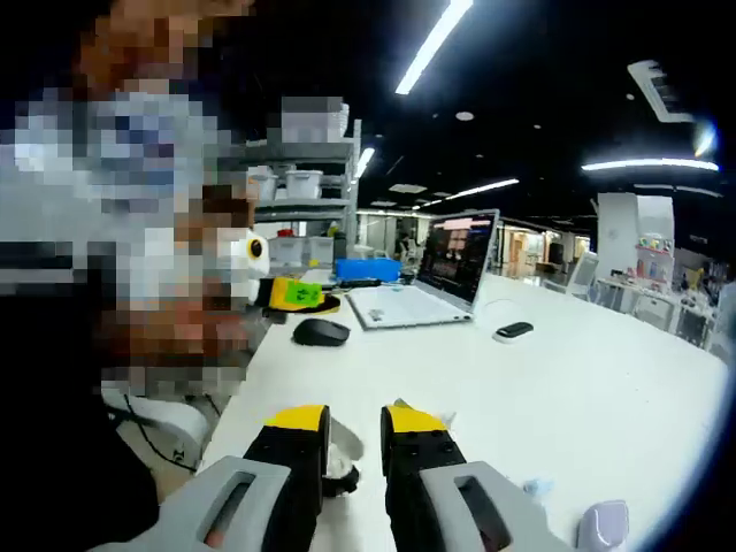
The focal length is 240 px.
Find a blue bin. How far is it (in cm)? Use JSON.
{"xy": [351, 269], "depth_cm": 103.7}
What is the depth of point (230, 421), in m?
0.197
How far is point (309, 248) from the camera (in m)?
2.043
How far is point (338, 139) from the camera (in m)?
1.768
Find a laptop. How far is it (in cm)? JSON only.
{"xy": [441, 296], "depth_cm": 64.2}
